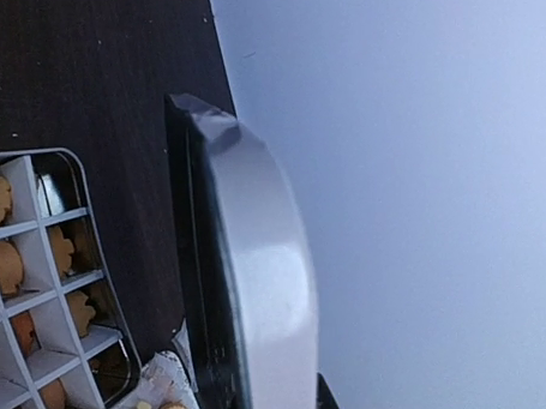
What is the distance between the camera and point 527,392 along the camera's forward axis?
0.607 meters

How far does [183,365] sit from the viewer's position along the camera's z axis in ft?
1.343

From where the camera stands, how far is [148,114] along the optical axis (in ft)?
1.413

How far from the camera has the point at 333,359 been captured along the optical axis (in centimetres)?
71.4

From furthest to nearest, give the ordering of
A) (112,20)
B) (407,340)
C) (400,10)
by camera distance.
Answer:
(407,340)
(400,10)
(112,20)

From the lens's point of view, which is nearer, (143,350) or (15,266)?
(15,266)

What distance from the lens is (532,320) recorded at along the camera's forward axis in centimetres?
58.3

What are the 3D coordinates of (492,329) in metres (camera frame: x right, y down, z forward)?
(0.373, 0.220, 0.609)

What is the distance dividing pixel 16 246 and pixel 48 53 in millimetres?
176

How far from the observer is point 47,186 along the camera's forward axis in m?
0.255

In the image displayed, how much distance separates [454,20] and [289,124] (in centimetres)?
31.1

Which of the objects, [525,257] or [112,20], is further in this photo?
[525,257]

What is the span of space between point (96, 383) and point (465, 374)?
630mm

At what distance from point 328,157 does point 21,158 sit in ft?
1.594

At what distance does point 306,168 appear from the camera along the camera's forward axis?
2.153 feet

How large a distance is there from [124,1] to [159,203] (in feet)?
0.780

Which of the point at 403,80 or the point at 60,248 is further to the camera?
the point at 403,80

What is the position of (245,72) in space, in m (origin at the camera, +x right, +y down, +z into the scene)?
(-0.046, -0.219, 0.654)

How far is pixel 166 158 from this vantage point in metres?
0.452

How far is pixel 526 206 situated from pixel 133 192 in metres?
0.560

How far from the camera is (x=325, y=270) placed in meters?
0.681

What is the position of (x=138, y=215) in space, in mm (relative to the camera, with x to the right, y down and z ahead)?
(-134, 12, 393)

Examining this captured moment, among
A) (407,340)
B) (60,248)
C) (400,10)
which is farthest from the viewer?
(407,340)
